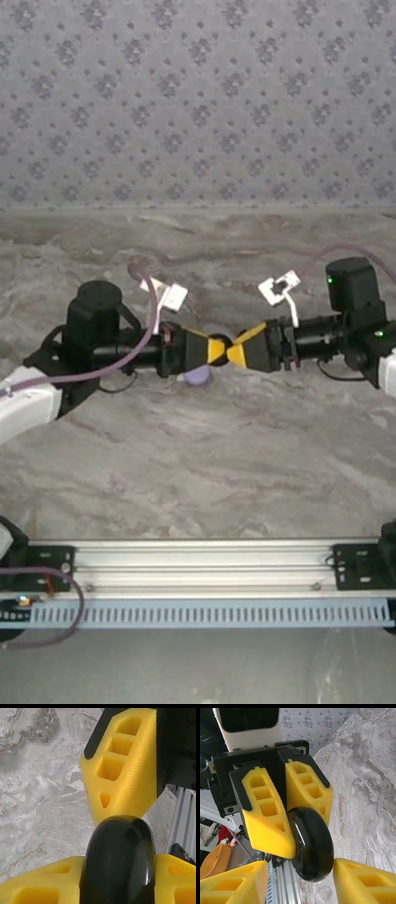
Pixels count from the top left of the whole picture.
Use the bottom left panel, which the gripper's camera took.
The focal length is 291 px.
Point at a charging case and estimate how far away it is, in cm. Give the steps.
Pixel: (118, 878)
Opposite edges: (81, 879), (155, 879)
Size in pixels = 155 - 81 = 74 px
Physical size ≈ 1.9 cm
Depth = focal length · physical size / size in pixels = 291 · 1.9 / 74 = 7.5 cm
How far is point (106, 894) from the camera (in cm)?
6.9
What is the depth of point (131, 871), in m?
0.07
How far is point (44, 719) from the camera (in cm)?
48.3
